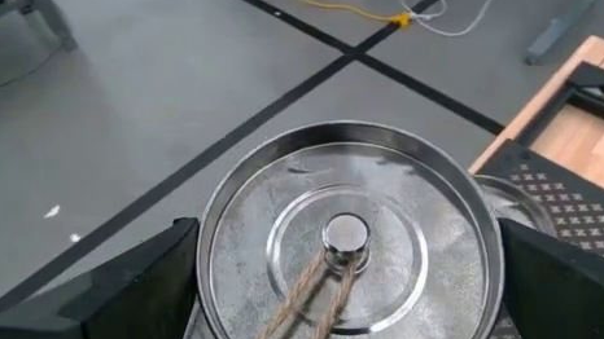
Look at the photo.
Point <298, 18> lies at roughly 2.32 m from the camera.
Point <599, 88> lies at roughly 0.59 m from the camera.
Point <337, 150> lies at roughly 0.12 m from the camera.
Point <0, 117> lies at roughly 1.97 m from the camera.
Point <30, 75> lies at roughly 2.15 m from the camera.
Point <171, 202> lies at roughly 1.60 m from the camera.
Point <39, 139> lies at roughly 1.86 m from the camera.
